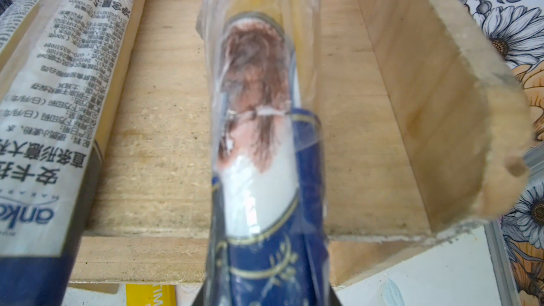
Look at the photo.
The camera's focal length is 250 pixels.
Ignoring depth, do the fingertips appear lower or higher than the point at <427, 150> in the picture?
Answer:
lower
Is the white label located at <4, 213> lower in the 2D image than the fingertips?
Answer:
no
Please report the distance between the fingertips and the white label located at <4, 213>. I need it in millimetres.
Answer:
99
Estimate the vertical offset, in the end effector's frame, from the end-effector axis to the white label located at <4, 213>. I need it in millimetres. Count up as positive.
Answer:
21
